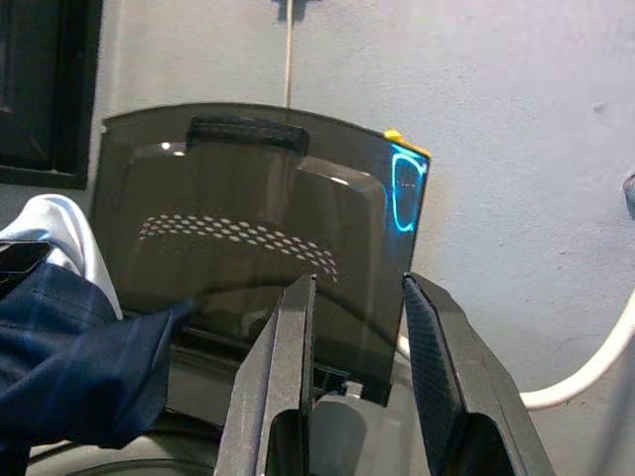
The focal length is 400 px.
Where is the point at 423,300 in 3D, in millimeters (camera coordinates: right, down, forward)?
(25, 16, 95)

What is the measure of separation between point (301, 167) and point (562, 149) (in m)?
0.347

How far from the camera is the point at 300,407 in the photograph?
0.071 m

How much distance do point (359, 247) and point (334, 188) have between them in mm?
68

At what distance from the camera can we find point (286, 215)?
44.8 centimetres

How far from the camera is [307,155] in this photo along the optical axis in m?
0.442

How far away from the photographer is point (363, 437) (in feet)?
1.262

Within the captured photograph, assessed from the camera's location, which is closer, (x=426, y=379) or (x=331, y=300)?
(x=426, y=379)

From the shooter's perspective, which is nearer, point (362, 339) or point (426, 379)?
point (426, 379)

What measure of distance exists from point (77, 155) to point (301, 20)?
1.339ft

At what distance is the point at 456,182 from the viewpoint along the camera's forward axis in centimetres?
55.0

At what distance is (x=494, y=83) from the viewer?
52.7cm

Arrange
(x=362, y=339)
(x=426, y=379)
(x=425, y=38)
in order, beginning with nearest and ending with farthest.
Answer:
(x=426, y=379) < (x=362, y=339) < (x=425, y=38)

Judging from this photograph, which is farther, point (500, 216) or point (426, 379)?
point (500, 216)

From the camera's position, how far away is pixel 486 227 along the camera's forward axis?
54.4 cm

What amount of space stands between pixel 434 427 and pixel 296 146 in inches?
15.29

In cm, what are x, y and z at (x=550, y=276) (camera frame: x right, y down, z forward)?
(31.0, 5.7, 53.4)

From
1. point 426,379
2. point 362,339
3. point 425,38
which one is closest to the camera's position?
point 426,379

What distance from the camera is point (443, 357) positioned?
0.259ft

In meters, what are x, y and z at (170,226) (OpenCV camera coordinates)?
(-0.181, -0.009, 0.493)

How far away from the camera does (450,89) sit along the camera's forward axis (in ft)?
1.787

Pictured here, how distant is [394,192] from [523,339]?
29.8 cm

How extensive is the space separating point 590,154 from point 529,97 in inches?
4.17
